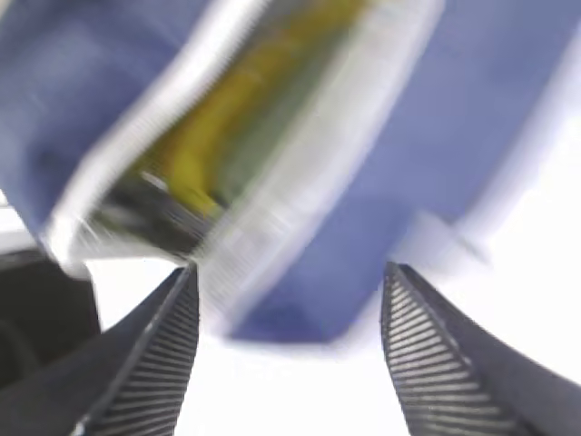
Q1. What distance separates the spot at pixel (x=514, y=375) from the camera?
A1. 7.1 centimetres.

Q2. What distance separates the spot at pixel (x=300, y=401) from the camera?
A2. 28.6 centimetres.

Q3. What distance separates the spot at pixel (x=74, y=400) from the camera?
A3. 6.4 centimetres.

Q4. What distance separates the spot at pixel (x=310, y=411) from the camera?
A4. 28.4 centimetres.

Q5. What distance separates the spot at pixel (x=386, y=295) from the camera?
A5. 11.5 centimetres.

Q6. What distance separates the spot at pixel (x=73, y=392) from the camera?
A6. 6.6 centimetres.

